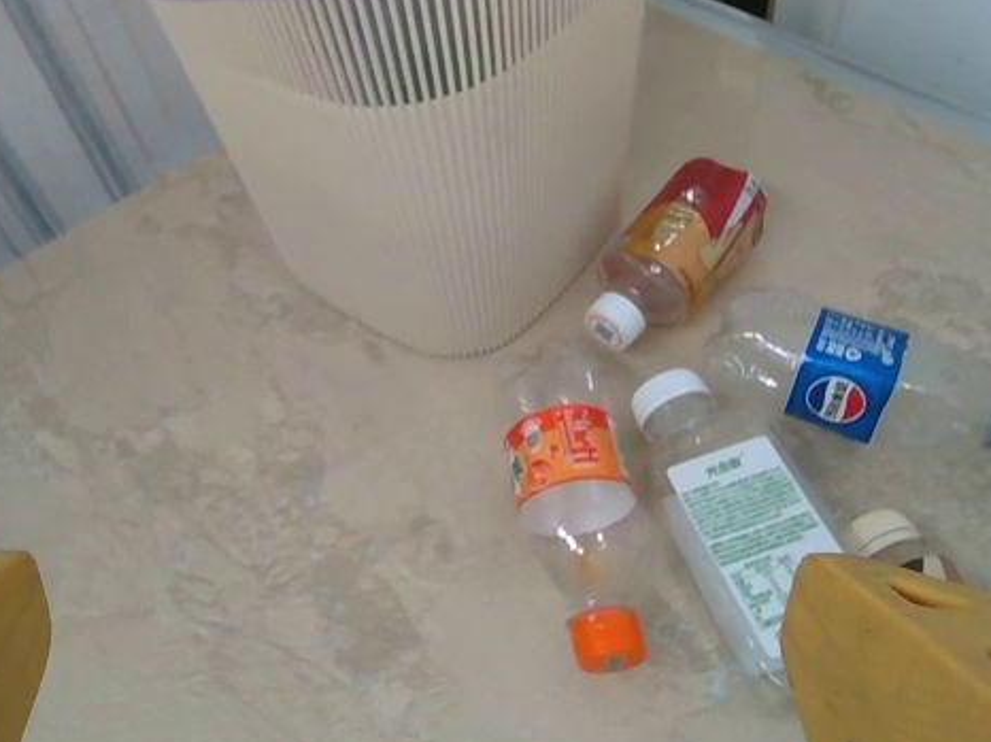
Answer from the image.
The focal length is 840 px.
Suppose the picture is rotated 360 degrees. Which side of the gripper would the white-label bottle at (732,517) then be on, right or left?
right

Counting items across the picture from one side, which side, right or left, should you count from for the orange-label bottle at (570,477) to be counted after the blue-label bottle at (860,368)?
right

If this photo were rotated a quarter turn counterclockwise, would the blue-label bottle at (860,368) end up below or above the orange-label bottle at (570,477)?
above

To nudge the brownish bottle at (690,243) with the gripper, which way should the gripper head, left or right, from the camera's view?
right

